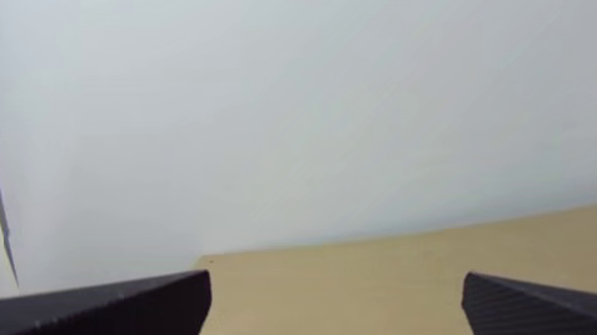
The estimated depth of the spot at 69,60 from the camera is 58 cm.
The real-world distance between the spot at 543,296 and the spot at 58,100 is approximately 69 cm.
Of the spot at 543,296 and the spot at 492,253, the more remote from the camera is the spot at 492,253.
The range offset of the spot at 406,180 beyond the spot at 479,316 is 46 cm.
From the spot at 69,60 to the spot at 492,253 it is 64 cm.
Going straight from the spot at 110,86 to the spot at 479,316 covers 60 cm.
The spot at 58,100 lies at roughly 60 cm from the camera.
